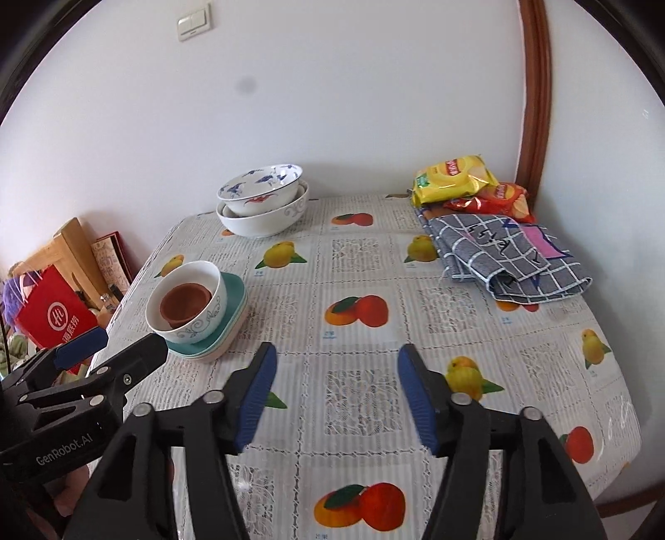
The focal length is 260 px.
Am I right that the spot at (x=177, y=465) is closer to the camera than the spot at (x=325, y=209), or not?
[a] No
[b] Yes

b

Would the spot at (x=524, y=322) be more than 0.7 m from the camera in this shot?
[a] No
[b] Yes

a

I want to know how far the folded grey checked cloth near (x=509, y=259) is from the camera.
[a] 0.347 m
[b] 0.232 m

a

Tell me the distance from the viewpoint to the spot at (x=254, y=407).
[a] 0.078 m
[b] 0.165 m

a

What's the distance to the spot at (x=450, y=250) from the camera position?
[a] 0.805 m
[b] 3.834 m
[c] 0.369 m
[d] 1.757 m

c

